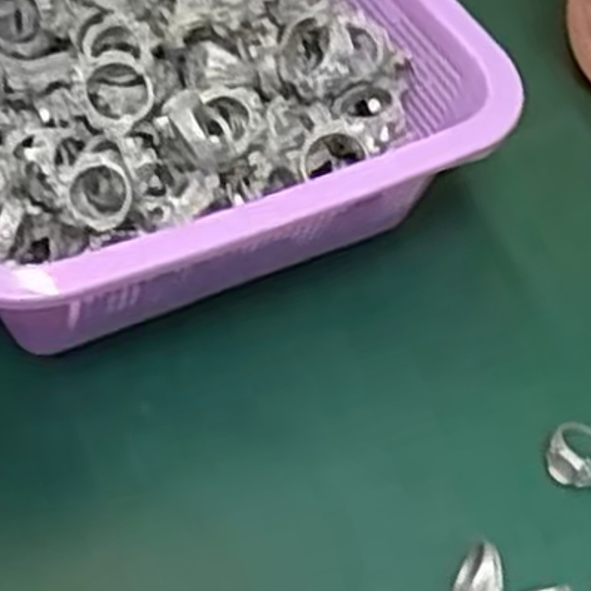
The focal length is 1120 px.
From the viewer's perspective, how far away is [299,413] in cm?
39.6

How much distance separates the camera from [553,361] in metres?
0.428

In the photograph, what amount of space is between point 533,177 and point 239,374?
0.175m

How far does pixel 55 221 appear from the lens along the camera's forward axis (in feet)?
1.284

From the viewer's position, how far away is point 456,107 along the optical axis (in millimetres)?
421

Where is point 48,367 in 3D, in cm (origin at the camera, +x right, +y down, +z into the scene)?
(-8.8, 2.6, 40.2)

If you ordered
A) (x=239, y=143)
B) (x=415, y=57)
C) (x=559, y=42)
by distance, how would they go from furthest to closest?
(x=559, y=42)
(x=415, y=57)
(x=239, y=143)

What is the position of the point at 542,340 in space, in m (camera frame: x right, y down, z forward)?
(0.096, 0.018, 0.433)

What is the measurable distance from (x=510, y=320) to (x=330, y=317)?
72 mm

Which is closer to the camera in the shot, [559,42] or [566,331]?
[566,331]

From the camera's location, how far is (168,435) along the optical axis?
39.0 cm

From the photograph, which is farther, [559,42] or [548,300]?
[559,42]

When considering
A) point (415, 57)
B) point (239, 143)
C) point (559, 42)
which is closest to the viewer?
point (239, 143)

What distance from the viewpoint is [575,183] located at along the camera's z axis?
1.619 feet

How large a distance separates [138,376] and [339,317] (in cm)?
8.1

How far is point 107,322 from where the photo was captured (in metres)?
0.397

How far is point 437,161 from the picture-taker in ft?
1.248

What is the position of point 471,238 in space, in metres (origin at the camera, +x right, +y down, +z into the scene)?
(0.074, -0.024, 0.466)

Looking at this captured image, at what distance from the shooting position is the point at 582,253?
46.7cm

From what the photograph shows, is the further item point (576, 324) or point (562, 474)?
point (576, 324)

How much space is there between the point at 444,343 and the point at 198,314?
9.4cm

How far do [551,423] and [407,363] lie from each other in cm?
5.8
